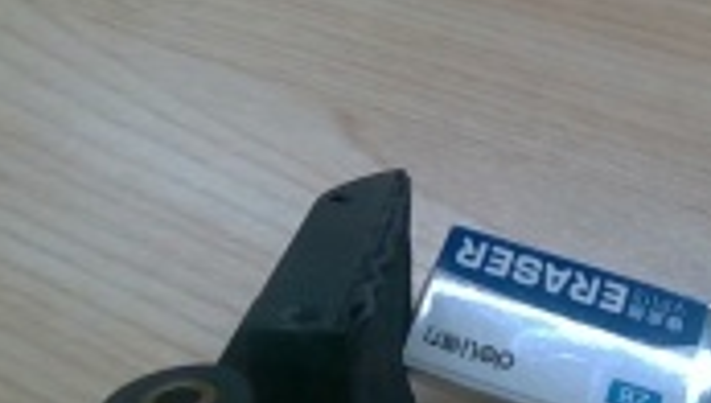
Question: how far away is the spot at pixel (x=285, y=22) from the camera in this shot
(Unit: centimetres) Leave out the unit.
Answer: 15.2

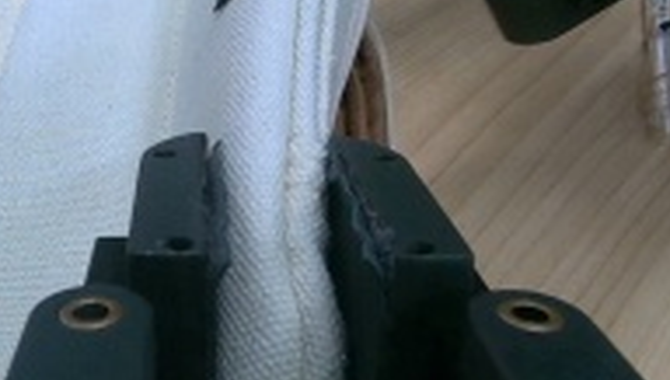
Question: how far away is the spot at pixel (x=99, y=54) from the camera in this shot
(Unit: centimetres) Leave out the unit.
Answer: 20.5

